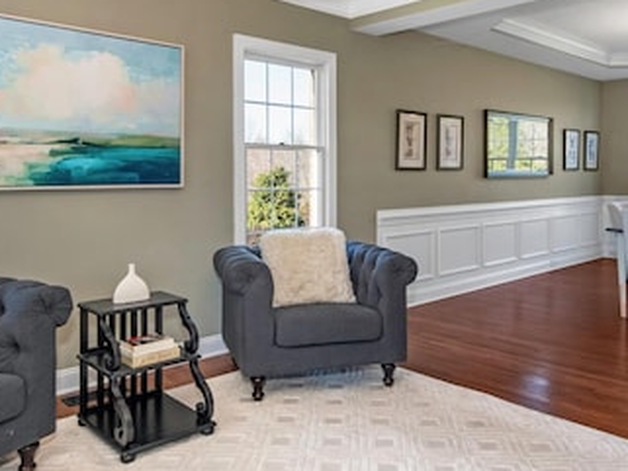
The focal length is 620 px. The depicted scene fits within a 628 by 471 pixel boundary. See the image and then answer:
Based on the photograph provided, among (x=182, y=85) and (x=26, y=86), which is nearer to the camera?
(x=26, y=86)

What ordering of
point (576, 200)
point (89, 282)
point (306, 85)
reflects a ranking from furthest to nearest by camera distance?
1. point (576, 200)
2. point (306, 85)
3. point (89, 282)

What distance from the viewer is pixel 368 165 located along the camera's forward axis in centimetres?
519

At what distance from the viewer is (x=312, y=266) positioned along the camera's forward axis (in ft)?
12.2

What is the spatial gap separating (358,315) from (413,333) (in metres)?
1.47

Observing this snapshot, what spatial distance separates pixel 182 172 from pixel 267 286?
1.02 m

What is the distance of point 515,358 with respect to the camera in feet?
13.8

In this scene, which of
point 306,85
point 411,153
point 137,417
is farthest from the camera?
point 411,153

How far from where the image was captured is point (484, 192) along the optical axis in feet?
21.6

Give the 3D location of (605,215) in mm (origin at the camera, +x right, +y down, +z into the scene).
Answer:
(4034, -299, 8745)

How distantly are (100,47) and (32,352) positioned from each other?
5.88 feet

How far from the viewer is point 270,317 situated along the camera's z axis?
3386 millimetres

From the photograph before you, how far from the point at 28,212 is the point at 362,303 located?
1.91 metres

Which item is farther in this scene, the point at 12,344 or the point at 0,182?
the point at 0,182

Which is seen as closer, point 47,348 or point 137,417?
point 47,348

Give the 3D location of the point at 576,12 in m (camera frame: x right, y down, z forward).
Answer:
(2.44, -2.09, 5.69)

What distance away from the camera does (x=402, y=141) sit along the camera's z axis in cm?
547

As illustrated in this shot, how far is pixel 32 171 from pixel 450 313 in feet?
11.8

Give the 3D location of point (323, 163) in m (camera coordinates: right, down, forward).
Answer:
(0.07, -0.57, 4.82)

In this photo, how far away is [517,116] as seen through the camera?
22.8ft

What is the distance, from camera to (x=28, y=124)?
3.19m

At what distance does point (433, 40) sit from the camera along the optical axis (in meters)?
5.76

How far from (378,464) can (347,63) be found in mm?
3202
